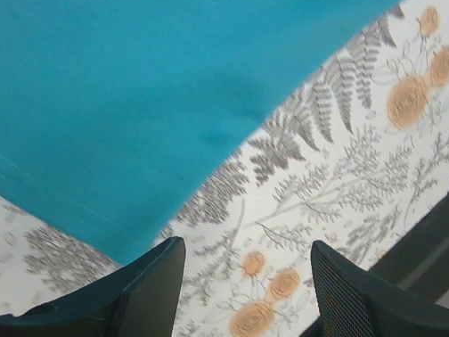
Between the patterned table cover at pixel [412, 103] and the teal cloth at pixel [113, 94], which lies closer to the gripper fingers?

Closer one's the teal cloth.

